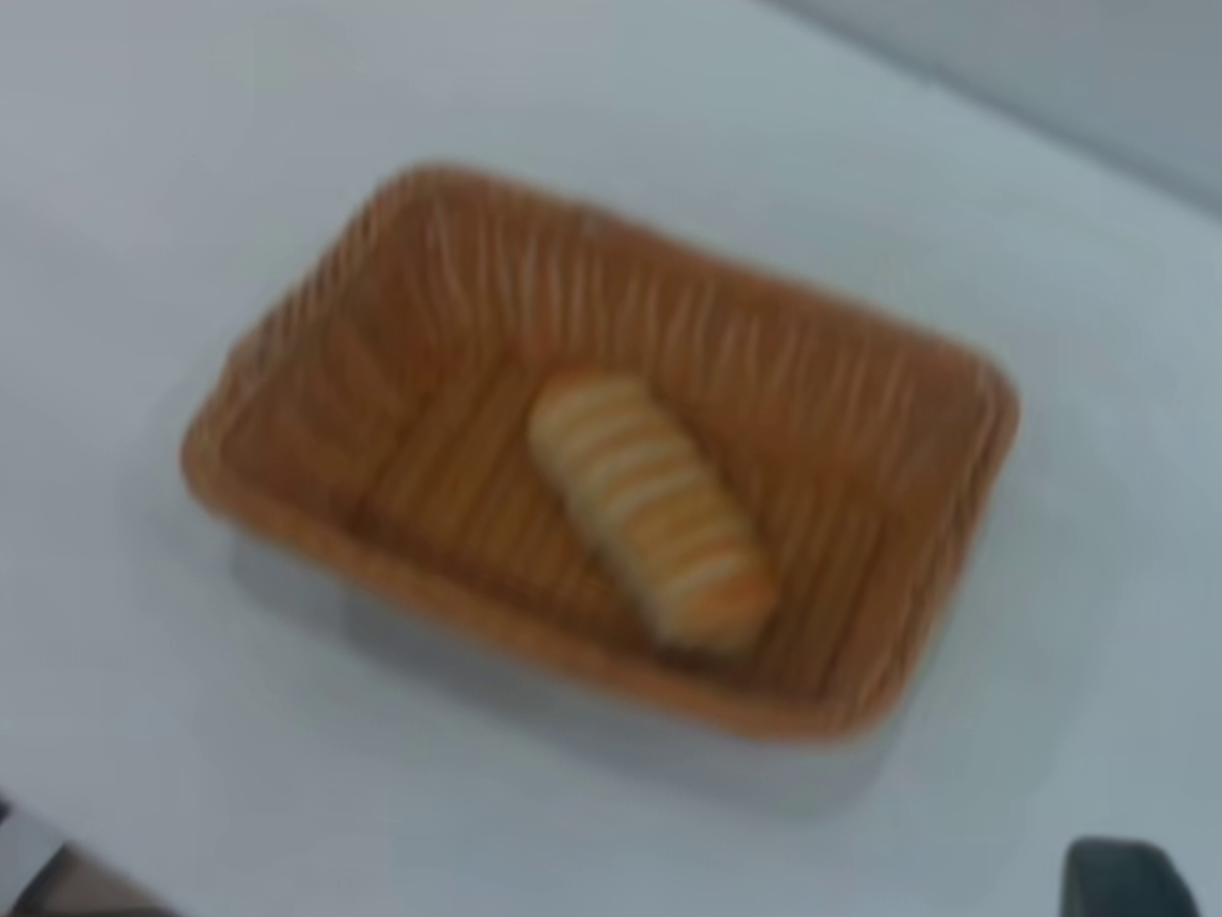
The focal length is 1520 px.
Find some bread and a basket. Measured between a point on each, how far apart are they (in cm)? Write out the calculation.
Bread: at (650, 513), depth ≈ 61.5 cm
Basket: at (960, 548), depth ≈ 58.0 cm
Difference across the image ≈ 12.2 cm
Depth difference = 61.5 − 58.0 = 3.5 cm
Total distance = √(difference across the image² + depth difference²) = √(12.2² + 3.5²) = 12.7 cm
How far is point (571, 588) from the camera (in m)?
0.65
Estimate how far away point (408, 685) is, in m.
0.63
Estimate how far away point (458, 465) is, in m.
0.67
